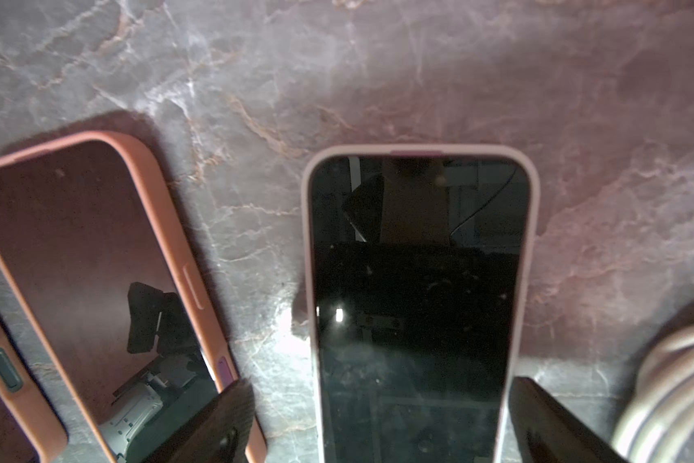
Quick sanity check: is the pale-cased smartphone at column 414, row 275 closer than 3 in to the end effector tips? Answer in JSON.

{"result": true}

